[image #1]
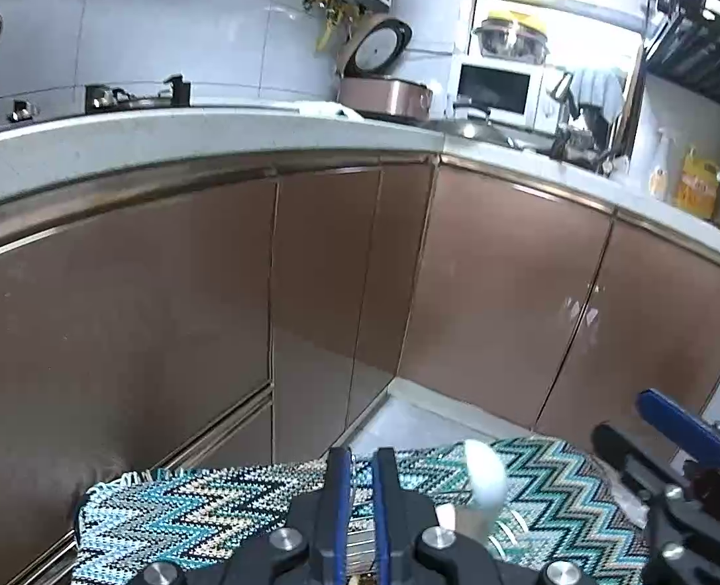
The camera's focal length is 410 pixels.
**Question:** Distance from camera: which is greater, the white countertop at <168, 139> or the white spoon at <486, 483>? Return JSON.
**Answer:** {"result": "white countertop"}

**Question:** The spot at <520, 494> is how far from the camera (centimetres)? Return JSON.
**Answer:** {"result_cm": 38.3}

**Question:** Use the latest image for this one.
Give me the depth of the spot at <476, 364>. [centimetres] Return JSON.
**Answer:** {"result_cm": 107.2}

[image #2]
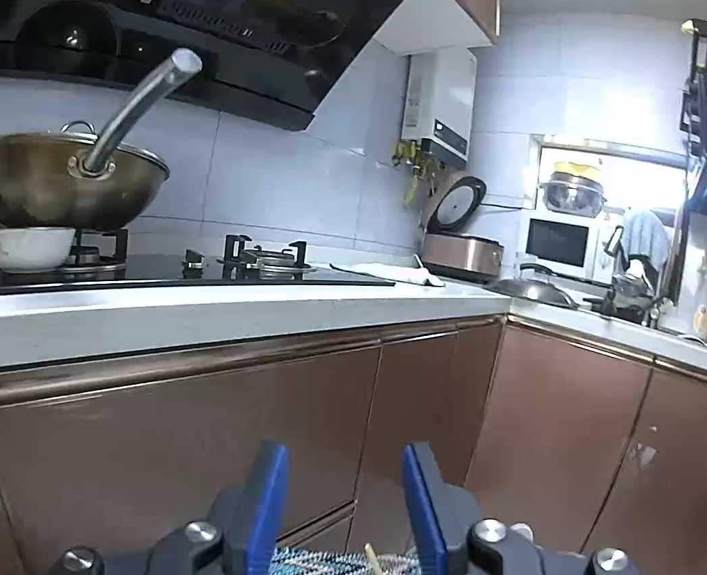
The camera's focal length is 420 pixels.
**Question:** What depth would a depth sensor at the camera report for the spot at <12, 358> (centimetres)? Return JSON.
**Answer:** {"result_cm": 25.0}

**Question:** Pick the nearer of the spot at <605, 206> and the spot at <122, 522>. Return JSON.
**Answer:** {"result": "spot at <122, 522>"}

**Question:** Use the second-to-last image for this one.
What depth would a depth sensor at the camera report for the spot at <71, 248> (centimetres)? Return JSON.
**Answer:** {"result_cm": 25.7}

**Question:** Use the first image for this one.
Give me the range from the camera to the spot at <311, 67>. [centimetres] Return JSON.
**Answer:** {"result_cm": 124.9}

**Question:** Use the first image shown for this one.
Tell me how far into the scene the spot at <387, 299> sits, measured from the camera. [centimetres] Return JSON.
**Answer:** {"result_cm": 94.5}

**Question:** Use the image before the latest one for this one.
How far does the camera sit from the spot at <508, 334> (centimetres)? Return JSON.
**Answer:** {"result_cm": 100.1}

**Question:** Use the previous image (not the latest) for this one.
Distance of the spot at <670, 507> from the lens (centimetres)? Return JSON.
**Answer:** {"result_cm": 10.0}

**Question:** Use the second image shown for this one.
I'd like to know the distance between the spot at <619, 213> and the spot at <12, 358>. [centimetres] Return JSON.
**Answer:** {"result_cm": 178.4}

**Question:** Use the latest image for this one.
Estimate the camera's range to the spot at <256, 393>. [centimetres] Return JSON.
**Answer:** {"result_cm": 47.6}

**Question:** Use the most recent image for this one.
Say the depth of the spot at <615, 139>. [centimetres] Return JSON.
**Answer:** {"result_cm": 138.3}

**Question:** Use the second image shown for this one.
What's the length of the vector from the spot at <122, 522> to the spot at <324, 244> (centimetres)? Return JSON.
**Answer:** {"result_cm": 106.4}

